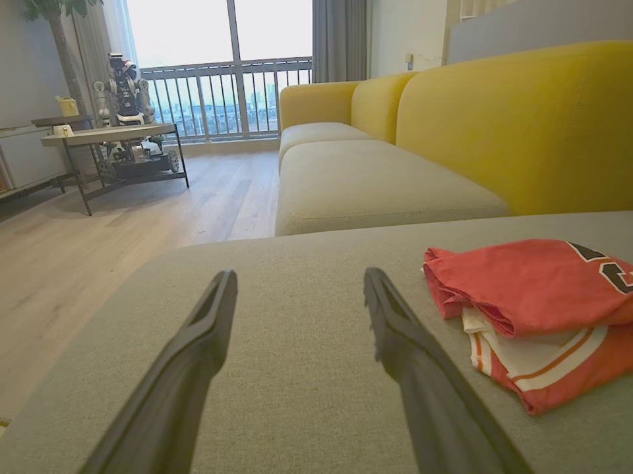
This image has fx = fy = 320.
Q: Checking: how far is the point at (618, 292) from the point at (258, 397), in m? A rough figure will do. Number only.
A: 0.33
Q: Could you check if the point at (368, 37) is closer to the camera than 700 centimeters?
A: Yes.
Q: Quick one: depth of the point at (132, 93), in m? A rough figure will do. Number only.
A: 2.54
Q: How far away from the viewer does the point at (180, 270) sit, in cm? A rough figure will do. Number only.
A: 46
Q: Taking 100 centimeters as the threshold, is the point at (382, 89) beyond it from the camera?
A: Yes.
